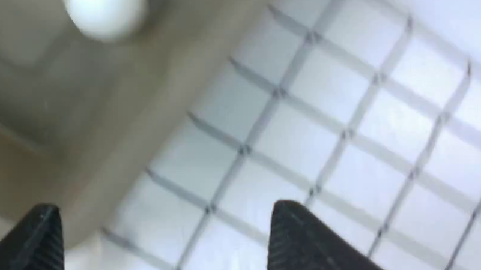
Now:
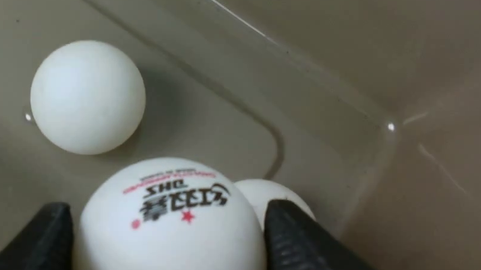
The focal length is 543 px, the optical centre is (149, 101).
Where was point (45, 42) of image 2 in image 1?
out of view
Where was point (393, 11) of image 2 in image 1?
out of view
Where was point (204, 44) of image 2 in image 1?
out of view
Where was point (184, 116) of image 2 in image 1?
out of view
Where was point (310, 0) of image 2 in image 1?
out of view
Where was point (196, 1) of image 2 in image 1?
out of view
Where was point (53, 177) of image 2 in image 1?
out of view
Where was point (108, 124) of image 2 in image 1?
out of view
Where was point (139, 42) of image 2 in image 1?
out of view
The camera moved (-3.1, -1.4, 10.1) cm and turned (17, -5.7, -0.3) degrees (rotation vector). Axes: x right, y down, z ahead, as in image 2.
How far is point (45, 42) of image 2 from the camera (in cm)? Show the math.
In image 1: out of view, so can't triangulate
Estimated depth ≈ 21.5 cm
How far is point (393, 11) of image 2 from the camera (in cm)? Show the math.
In image 1: out of view, so can't triangulate
Estimated depth ≈ 18.4 cm
